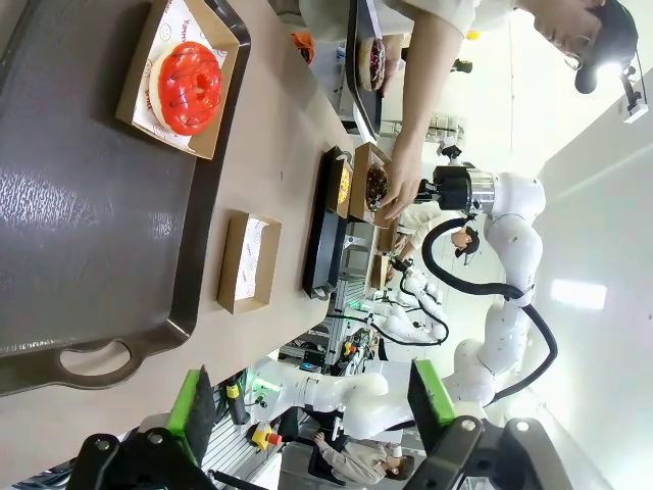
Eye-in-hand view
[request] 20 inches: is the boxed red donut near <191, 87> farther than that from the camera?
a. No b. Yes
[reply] a.
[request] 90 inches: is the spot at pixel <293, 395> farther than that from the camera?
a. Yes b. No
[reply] b.
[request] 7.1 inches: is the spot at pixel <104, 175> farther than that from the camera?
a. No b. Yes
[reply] b.
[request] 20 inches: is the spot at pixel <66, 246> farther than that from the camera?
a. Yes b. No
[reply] b.
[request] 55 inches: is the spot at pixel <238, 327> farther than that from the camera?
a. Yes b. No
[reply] b.
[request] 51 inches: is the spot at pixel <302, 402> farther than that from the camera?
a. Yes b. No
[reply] b.
